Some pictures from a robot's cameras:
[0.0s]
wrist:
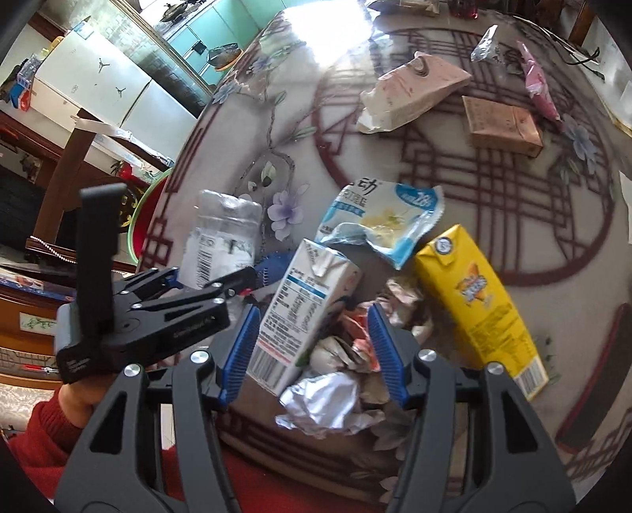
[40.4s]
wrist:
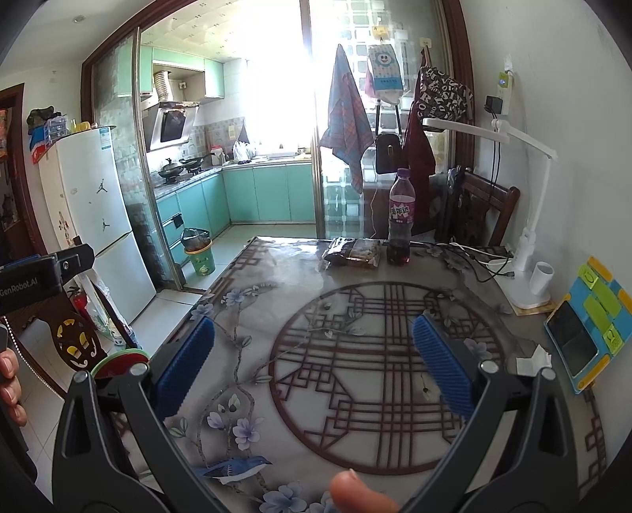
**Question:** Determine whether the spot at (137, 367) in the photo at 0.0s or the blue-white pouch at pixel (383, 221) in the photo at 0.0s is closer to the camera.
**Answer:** The spot at (137, 367) in the photo at 0.0s.

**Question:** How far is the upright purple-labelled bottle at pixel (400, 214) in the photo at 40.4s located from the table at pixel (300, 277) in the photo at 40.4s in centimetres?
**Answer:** 28.9 cm.

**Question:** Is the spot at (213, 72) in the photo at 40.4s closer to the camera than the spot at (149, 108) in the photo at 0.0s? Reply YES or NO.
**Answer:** NO.

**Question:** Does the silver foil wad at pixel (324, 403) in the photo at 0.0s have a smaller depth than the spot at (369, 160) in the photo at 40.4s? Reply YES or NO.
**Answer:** YES.

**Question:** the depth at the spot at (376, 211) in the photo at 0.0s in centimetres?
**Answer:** 20.1 cm.

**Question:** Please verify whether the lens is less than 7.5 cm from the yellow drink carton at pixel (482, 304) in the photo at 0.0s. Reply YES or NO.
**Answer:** NO.

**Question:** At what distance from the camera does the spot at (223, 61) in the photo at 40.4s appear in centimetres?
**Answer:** 241.5 cm.

